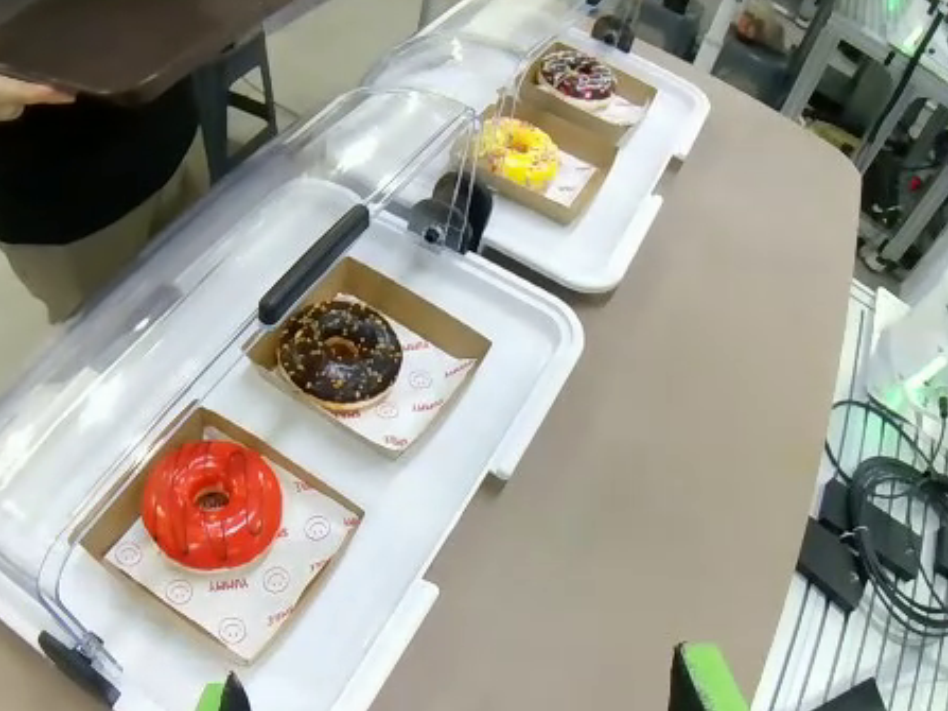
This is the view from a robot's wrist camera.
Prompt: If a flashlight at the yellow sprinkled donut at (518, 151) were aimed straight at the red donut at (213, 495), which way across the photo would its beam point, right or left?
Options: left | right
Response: left

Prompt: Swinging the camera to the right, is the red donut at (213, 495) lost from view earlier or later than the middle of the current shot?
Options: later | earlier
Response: earlier

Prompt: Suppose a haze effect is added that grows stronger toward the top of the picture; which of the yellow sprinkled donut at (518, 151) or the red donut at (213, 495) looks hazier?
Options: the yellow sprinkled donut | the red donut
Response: the yellow sprinkled donut

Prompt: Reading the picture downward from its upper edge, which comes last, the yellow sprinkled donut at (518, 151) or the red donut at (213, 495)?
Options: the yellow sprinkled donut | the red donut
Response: the red donut

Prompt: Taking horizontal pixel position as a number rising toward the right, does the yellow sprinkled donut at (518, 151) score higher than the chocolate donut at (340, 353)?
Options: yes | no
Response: yes

